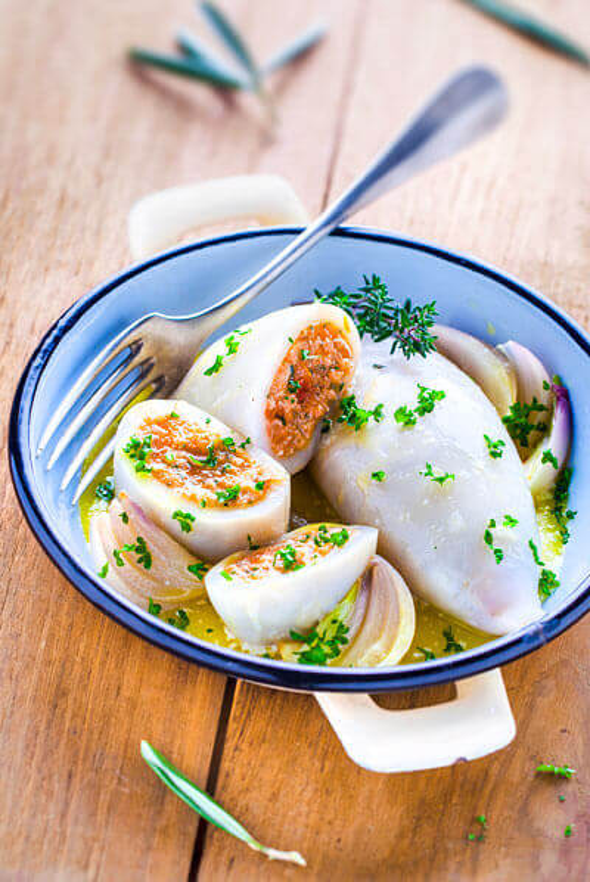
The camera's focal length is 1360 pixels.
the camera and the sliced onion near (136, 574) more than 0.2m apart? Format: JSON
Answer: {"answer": true}
